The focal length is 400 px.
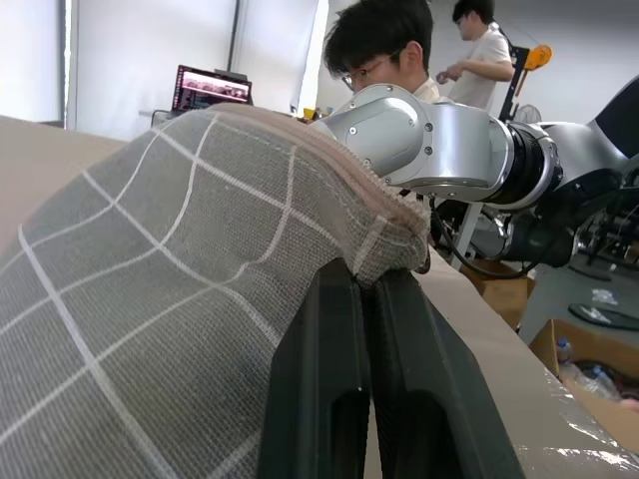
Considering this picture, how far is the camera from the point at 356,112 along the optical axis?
23.3 centimetres

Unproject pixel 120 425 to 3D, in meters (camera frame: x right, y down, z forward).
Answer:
(-0.040, 0.037, 0.077)

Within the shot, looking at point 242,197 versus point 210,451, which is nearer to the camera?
point 210,451

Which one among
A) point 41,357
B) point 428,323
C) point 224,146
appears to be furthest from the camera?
point 224,146

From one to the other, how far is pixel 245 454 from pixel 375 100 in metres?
0.208

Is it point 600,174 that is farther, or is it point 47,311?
point 600,174

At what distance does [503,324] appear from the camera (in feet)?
0.993

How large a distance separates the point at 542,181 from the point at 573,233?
7.4 cm

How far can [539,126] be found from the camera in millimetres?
299

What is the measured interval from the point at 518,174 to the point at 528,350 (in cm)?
12.6

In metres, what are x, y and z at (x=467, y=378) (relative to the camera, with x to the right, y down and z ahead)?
(0.024, 0.022, 0.062)

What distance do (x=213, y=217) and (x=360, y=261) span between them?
5.5 cm

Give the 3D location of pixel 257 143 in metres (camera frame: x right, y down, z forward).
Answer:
(-0.019, -0.029, 0.118)

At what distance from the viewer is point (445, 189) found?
0.256 meters

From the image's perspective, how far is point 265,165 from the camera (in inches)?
4.47

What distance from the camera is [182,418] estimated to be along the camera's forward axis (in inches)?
3.04

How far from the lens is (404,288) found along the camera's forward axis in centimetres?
7.5

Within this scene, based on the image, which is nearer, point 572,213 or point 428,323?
point 428,323

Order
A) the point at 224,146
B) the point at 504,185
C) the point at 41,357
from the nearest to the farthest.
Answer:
the point at 41,357, the point at 224,146, the point at 504,185

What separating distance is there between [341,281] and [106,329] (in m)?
0.061

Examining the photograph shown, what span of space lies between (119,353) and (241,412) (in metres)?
0.033

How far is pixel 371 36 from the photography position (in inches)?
32.64

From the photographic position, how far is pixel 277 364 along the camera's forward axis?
0.064 meters
